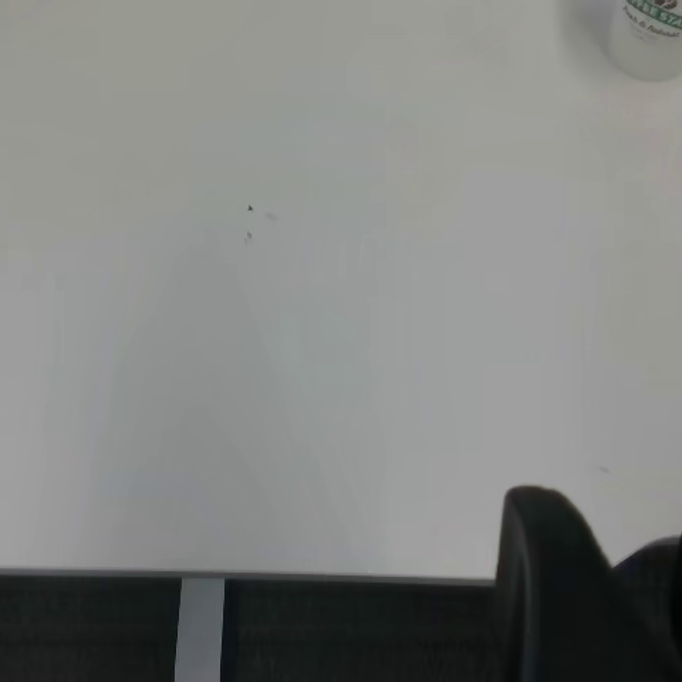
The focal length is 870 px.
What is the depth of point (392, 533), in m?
0.471
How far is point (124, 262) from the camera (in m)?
0.544
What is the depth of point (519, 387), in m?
0.508
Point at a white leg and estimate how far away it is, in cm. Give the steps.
Position in the image: (198, 661)
Opposite edges: (178, 629), (222, 631)
Apparent size = √((222 - 178)² + (631 - 629)²) = 44 px
Actual size ≈ 6.1 cm
Depth = focal length × actual size / apparent size = 870 × 6.1 / 44 = 120.6 cm
